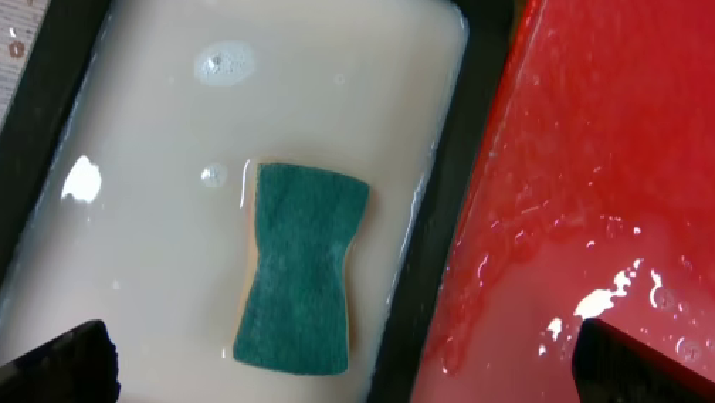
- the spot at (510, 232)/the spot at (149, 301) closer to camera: The spot at (149, 301)
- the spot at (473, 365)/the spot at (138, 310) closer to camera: The spot at (138, 310)
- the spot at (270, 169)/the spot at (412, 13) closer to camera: The spot at (270, 169)
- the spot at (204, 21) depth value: 21.6 cm
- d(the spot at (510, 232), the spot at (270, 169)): 13.6 cm
